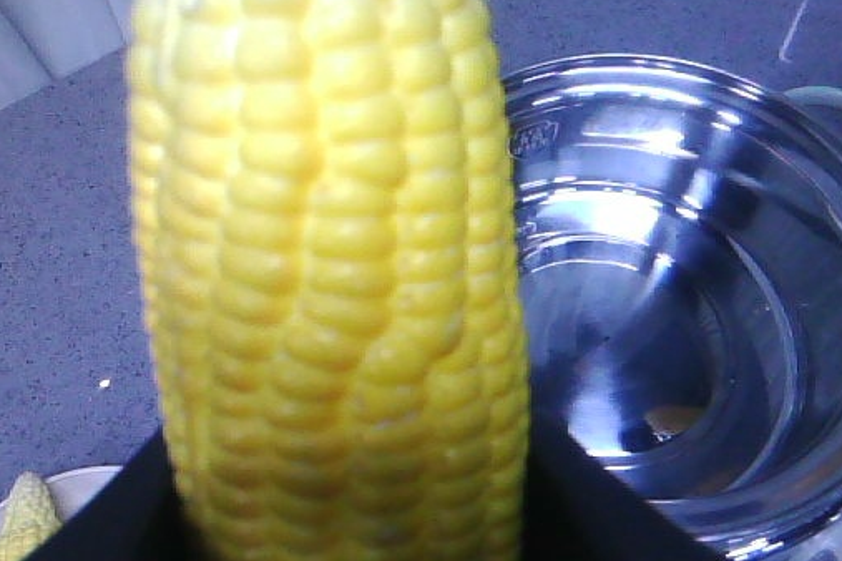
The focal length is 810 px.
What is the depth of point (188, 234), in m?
0.081
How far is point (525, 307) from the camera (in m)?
0.461
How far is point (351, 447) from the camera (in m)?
0.084
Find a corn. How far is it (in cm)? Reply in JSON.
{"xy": [321, 165], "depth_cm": 7.6}
